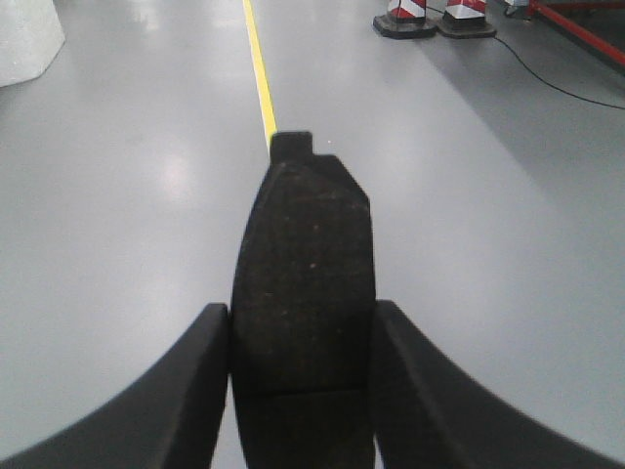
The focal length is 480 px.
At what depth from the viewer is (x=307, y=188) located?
13.3cm

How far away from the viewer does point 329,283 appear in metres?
0.129

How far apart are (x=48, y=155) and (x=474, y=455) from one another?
2233mm

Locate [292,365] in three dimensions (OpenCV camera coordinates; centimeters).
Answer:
(-0.2, 4.1, 13.1)

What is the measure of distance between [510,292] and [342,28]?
2285mm

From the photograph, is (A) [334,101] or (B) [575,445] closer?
(B) [575,445]

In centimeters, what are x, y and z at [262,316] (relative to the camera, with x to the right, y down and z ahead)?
(-1.0, 2.7, 13.0)

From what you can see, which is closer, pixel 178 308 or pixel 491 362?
pixel 491 362

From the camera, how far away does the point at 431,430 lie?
0.080 metres

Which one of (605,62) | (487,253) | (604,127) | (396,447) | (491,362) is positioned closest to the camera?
(396,447)

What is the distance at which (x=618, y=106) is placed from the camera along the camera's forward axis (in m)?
2.344

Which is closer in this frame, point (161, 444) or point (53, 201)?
point (161, 444)

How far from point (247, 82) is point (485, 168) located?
1.285 meters

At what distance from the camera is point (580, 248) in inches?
62.85

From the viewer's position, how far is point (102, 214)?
171.1 cm

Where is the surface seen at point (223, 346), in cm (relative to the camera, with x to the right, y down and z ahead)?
(-2.0, 3.3, 12.2)

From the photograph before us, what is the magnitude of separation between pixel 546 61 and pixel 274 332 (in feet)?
10.175

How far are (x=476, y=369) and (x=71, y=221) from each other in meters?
1.376

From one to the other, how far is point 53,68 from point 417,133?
2.021 m

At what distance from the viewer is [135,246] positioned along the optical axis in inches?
62.30

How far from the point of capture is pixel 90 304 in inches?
55.19

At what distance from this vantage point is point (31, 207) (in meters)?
1.749

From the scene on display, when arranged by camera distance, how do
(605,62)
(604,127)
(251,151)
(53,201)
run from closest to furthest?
1. (53,201)
2. (251,151)
3. (604,127)
4. (605,62)
